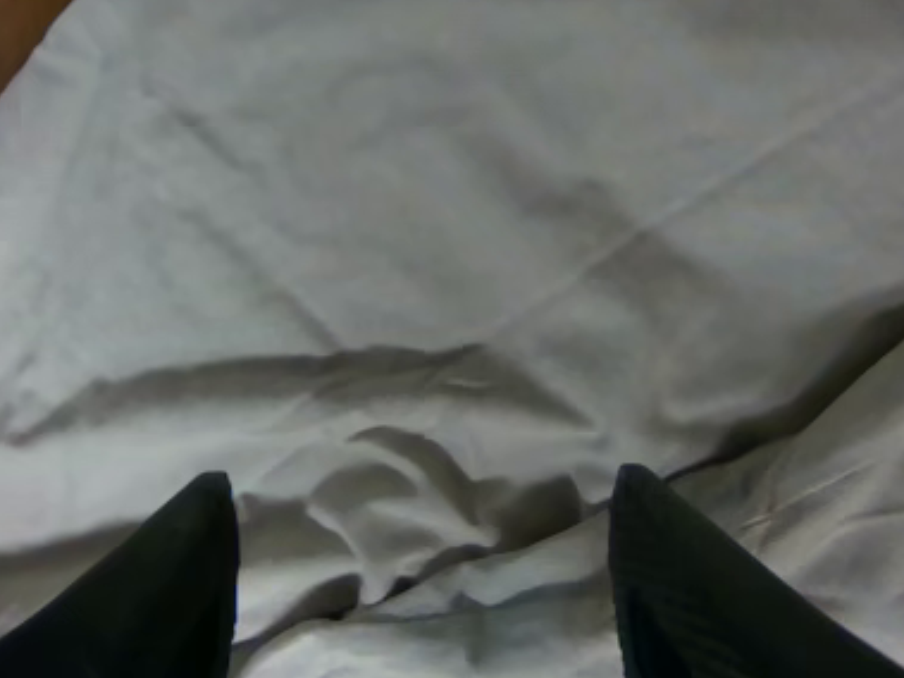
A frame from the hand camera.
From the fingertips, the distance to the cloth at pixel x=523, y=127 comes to 4.3 inches.
